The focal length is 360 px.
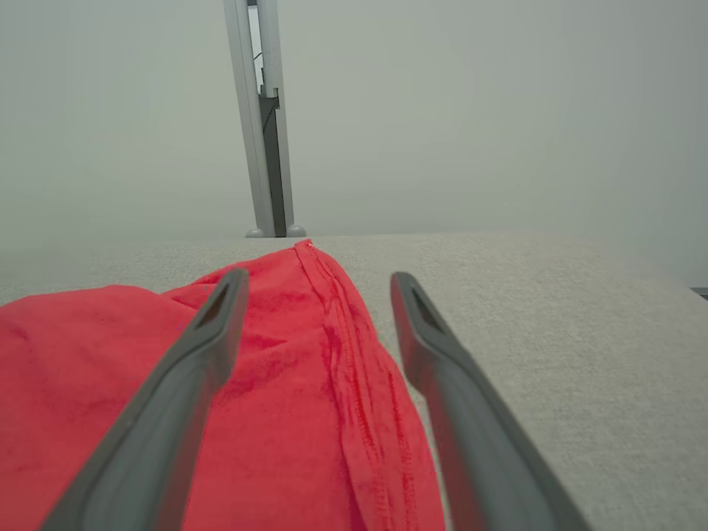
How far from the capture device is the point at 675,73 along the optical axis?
0.667 meters

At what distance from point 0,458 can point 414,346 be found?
212 mm

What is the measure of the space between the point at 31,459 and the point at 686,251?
1.124 metres

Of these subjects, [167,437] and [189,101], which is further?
[189,101]

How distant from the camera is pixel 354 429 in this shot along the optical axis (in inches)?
7.19

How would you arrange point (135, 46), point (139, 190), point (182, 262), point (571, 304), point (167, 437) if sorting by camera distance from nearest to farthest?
1. point (167, 437)
2. point (571, 304)
3. point (182, 262)
4. point (135, 46)
5. point (139, 190)

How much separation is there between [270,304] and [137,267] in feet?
0.549

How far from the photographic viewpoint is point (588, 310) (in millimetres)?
296

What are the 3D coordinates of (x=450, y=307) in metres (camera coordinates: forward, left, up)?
(0.292, -0.077, -0.033)

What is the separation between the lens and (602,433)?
0.193 m

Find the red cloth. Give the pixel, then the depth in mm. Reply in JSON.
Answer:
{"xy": [37, 383], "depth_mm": 183}

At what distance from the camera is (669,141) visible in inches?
28.35

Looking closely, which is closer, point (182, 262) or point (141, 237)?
point (182, 262)

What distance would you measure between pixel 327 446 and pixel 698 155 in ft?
3.042

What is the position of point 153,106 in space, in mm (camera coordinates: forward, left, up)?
(643, 358, 286)

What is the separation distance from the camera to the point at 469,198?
2.496ft

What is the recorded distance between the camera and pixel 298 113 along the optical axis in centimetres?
67.5

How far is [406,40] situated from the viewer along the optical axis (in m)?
0.630
